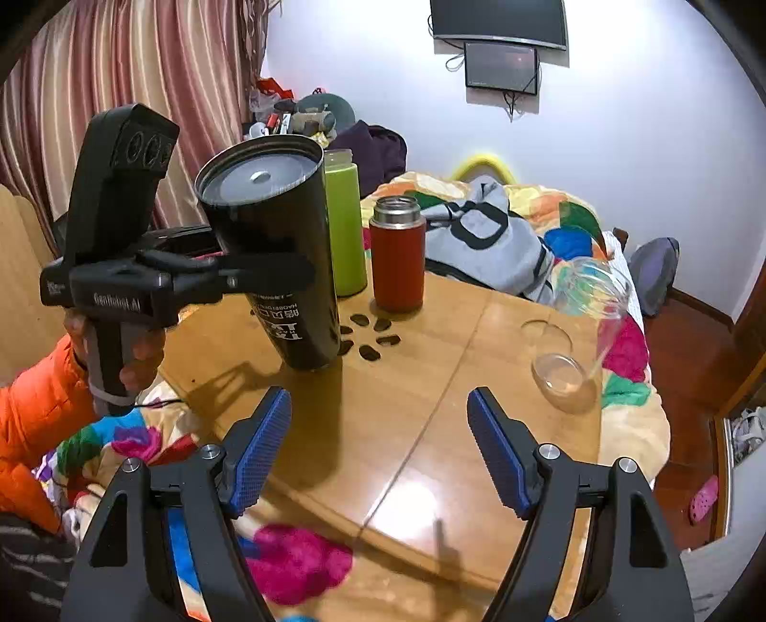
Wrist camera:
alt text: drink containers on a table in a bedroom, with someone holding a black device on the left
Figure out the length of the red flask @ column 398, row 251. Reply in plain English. Roughly 13.7 centimetres at its longest.
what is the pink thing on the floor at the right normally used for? wearing on a foot
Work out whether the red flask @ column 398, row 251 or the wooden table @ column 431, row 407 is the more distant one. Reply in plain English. That's the red flask.
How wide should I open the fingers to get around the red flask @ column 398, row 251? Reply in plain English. Something like 5.8 centimetres.
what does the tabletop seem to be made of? light brown wood
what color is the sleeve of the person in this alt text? orange
